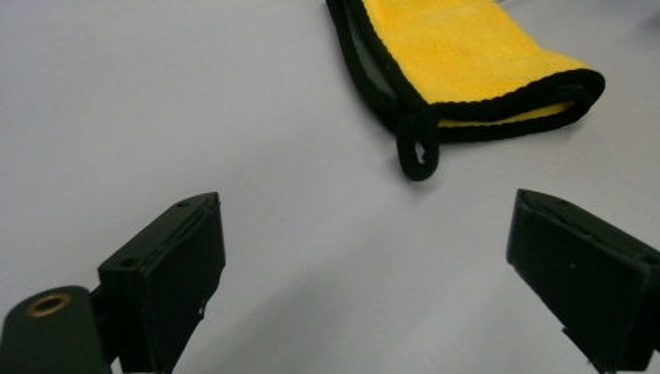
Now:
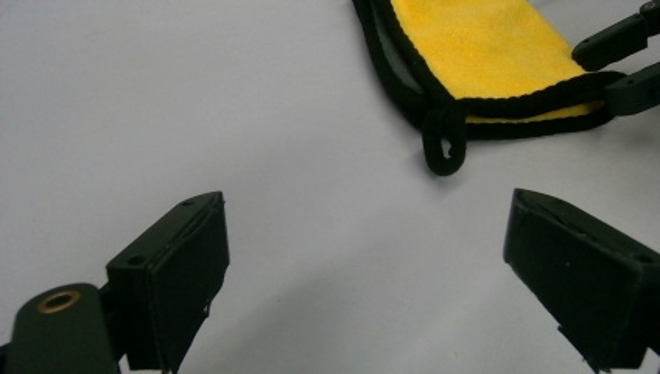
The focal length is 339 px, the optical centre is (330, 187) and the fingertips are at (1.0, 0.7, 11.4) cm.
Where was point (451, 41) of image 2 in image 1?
[424, 44]
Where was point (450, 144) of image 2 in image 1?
[424, 149]
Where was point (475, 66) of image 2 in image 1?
[448, 69]
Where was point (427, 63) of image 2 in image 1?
[400, 67]
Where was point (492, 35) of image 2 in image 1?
[465, 38]
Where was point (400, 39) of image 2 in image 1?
[374, 43]
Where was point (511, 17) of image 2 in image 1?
[482, 20]
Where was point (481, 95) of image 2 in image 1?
[454, 99]
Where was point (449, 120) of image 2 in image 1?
[421, 125]
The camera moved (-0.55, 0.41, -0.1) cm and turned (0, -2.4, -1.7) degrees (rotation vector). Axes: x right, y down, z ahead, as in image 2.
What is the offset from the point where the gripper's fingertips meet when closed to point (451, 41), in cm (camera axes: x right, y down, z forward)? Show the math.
Match in image 1: (424, 44)
Lens distortion: small
Without the rotation = (424, 44) rotated by (0, 2.4, 1.7) degrees = (444, 45)
Parallax in x = 444 − 451 = -7 px, too small to triangulate
Depth by eye ≈ 23.5 cm
Right of the camera = (x − centre x) × depth / focal length = (451 − 330) × 23.5 / 339 = 8.4 cm
Down from the camera = (y − centre y) × depth / focal length = (41 − 187) × 23.5 / 339 = -10.1 cm
From the fingertips = (right, down, depth) − fingertips = (8.4, -10.1, 23.5) − (1.0, 0.7, 11.4) = (7.4, -10.8, 12.1) cm
Between the fingers? no
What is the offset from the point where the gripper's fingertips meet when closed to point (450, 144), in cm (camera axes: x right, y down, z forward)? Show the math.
Match in image 1: (424, 149)
Lens distortion: small
Without the rotation = (424, 149) rotated by (0, 2.4, 1.7) degrees = (441, 152)
Parallax in x = 441 − 450 = -9 px, too small to triangulate
Depth by eye ≈ 17.7 cm
Right of the camera = (x − centre x) × depth / focal length = (450 − 330) × 17.7 / 339 = 6.3 cm
Down from the camera = (y − centre y) × depth / focal length = (144 − 187) × 17.7 / 339 = -2.2 cm
From the fingertips = (right, down, depth) − fingertips = (6.3, -2.2, 17.7) − (1.0, 0.7, 11.4) = (5.3, -2.9, 6.3) cm
Between the fingers? no
